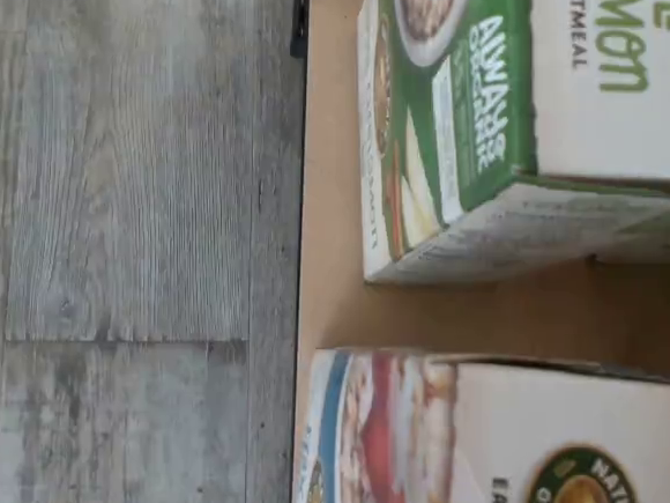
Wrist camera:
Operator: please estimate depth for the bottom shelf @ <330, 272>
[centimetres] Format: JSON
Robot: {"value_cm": 32.4}
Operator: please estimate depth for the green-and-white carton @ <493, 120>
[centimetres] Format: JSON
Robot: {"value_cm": 13.4}
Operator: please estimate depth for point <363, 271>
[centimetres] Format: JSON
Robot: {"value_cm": 32.5}
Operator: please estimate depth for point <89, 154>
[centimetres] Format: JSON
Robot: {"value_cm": 40.7}
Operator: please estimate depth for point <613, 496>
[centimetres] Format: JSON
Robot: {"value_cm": 11.6}
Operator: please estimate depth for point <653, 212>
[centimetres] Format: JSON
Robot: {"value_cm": 14.5}
